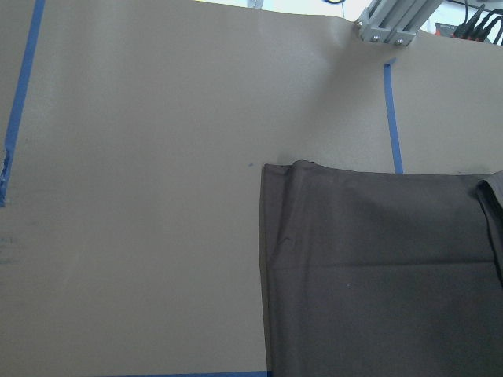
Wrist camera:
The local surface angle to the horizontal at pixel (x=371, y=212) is 1 deg.
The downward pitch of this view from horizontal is 69 deg.
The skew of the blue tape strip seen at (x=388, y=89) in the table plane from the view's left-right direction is 88 deg.
